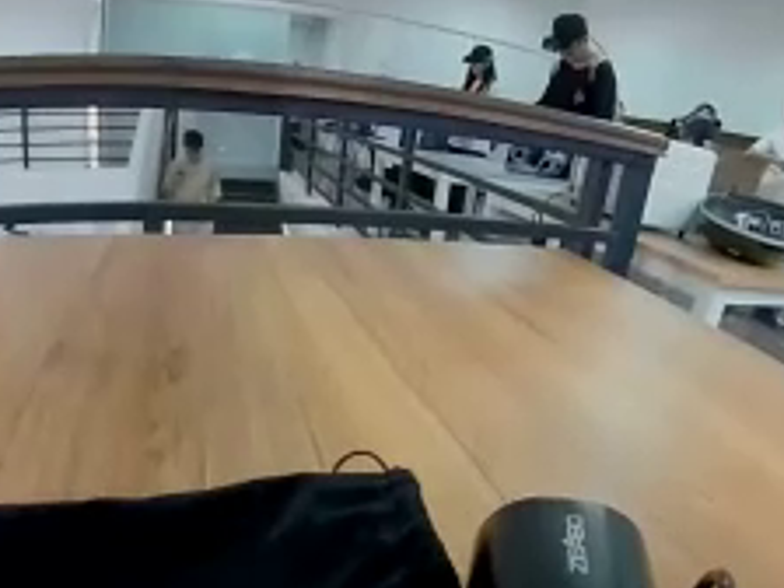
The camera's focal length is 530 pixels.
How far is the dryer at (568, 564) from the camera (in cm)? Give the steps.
True size: about 5.1 cm
Edge pixels: (478, 548), (650, 580)
Size in the image = sqrt((650 - 478)^2 + (580 - 548)^2) = 175 px
Distance from the camera = focal length * true size / size in the image = 530 * 5.1 / 175 = 15.4 cm
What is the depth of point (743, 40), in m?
4.045
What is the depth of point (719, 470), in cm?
35.2
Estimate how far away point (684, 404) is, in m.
0.440
